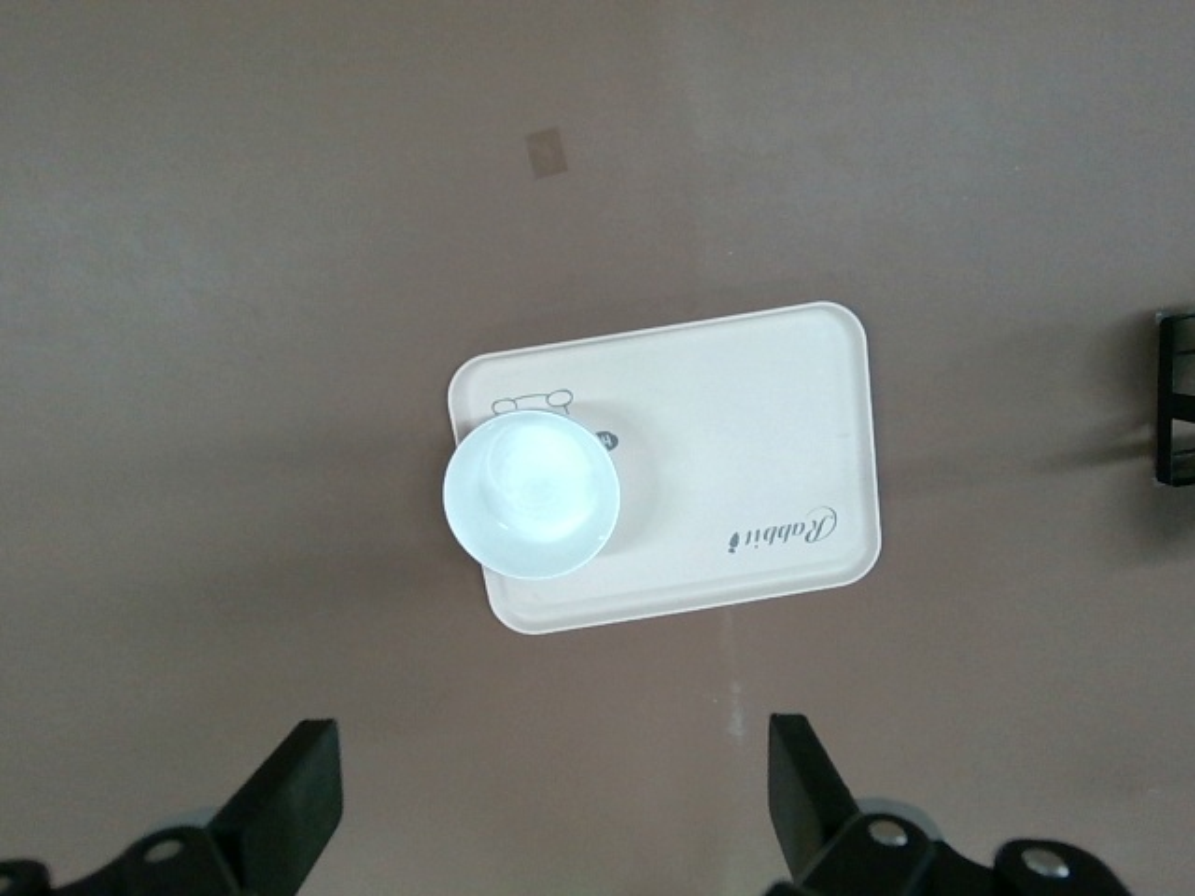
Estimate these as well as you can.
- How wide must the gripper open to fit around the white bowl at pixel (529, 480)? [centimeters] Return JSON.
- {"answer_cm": 12.0}
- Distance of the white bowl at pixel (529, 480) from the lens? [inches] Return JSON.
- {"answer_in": 20.9}
